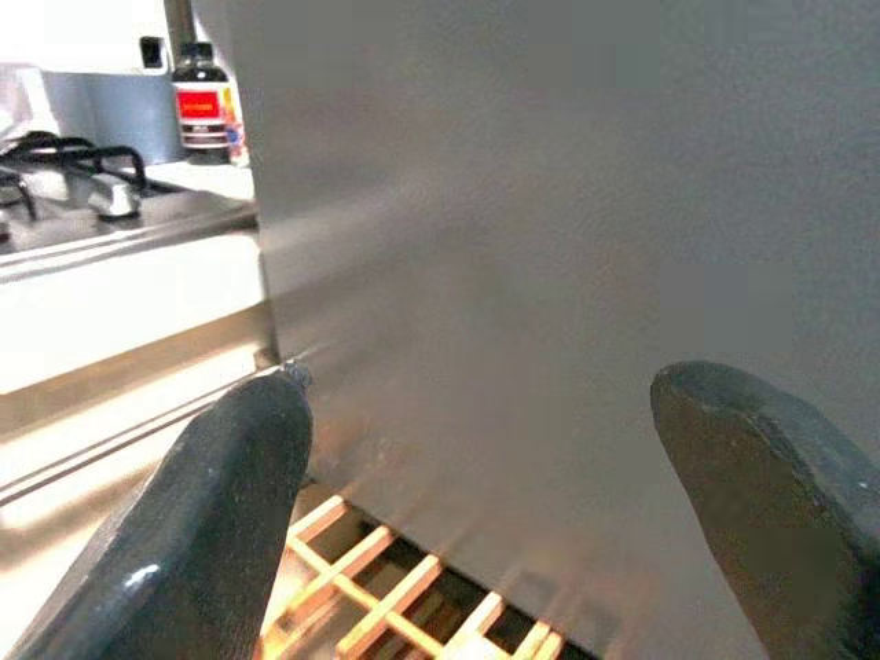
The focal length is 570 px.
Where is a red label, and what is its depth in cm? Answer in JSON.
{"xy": [194, 103], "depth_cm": 58.7}
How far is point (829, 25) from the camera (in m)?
0.141
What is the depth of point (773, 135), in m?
0.157
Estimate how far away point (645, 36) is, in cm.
16.7
